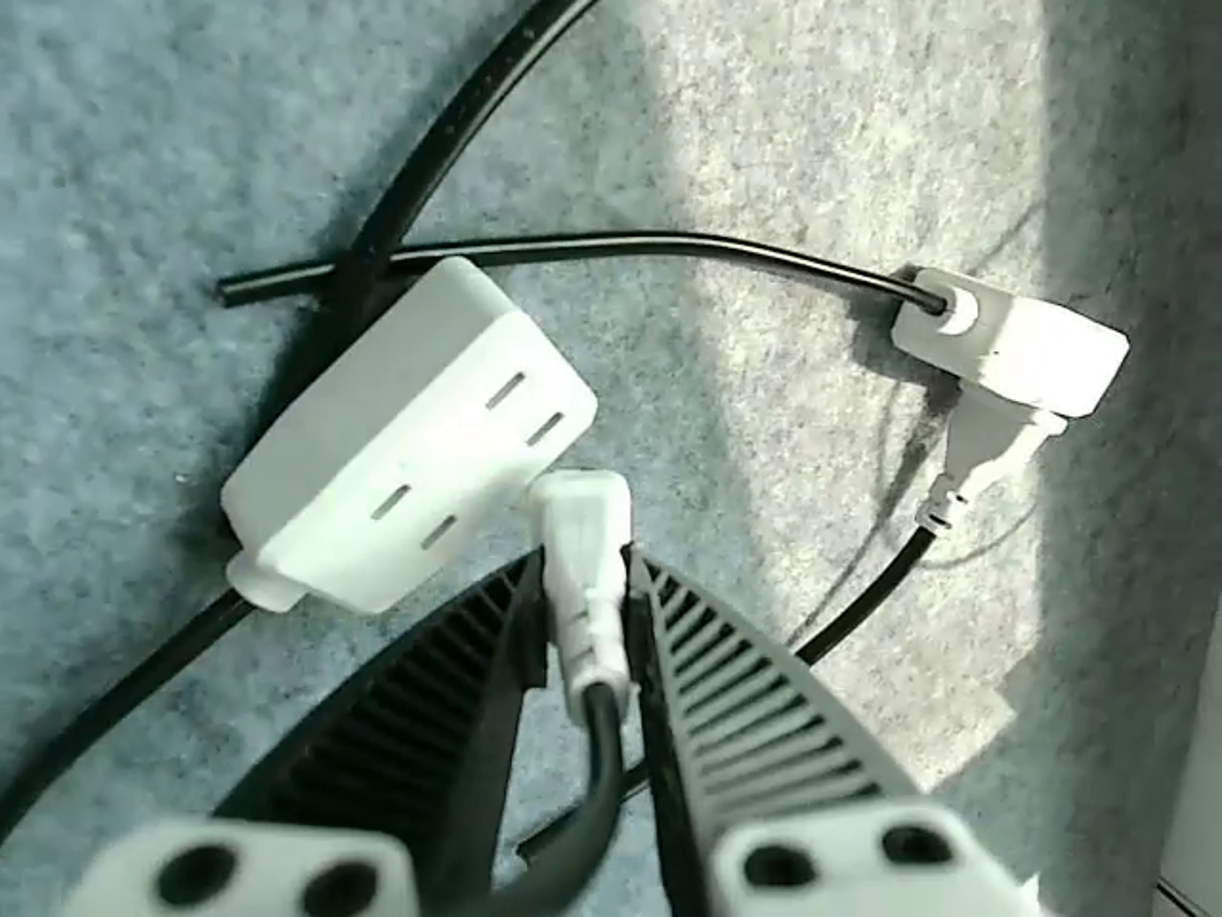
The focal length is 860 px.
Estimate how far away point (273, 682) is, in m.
0.15
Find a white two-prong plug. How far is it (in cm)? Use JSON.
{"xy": [579, 535], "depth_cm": 12.5}
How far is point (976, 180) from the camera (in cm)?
19.1
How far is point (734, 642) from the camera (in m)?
0.10
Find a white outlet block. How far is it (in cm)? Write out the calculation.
Pixel: (390, 449)
Edges: (246, 601), (535, 325)
Size in the image = sqrt((535 - 246)**2 + (601 - 325)**2) = 400 px
Actual size ~ 5.9 cm
Distance = focal length * actual size / size in the image = 860 * 5.9 / 400 = 12.7 cm
